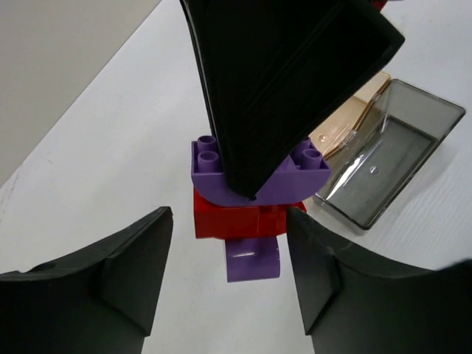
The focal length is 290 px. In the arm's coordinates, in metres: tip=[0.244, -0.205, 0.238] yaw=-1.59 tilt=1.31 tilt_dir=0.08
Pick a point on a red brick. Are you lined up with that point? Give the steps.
Red brick: at (222, 220)
Going straight down, the gripper lands at: (226, 212)
Error right in the picture: about -0.001 m
Error up in the picture: about -0.005 m
Picture right, in the arm's axes = (cos(yaw), sin(yaw)) = (cos(-1.59), sin(-1.59)) = (-0.019, -1.000)
Picture up, in the arm's axes = (-sin(yaw), cos(yaw)) = (1.000, -0.019)
Move = error right * picture right + error up * picture up = -0.001 * (-0.019, -1.000) + (-0.005) * (1.000, -0.019) = (-0.005, 0.001) m
Goal = tip + move = (0.244, -0.205) + (-0.005, 0.001) = (0.239, -0.204) m
Length of the move = sqrt((-0.005)^2 + 0.001^2) = 0.005 m
Lined up (within 0.02 m)? 0.005 < 0.02, so yes
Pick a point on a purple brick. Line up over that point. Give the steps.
Purple brick: at (207, 164)
Going straight down, the gripper lands at: (226, 212)
Error right in the picture: about 0.003 m
Error up in the picture: about 0.013 m
Picture right, in the arm's axes = (cos(yaw), sin(yaw)) = (cos(-1.59), sin(-1.59)) = (-0.019, -1.000)
Picture up, in the arm's axes = (-sin(yaw), cos(yaw)) = (1.000, -0.019)
Move = error right * picture right + error up * picture up = 0.003 * (-0.019, -1.000) + 0.013 * (1.000, -0.019) = (0.013, -0.003) m
Goal = tip + move = (0.244, -0.205) + (0.013, -0.003) = (0.257, -0.208) m
Length of the move = sqrt(0.013^2 + (-0.003)^2) = 0.013 m
Lined up to begin with (within 0.02 m)? 0.013 < 0.02, so yes
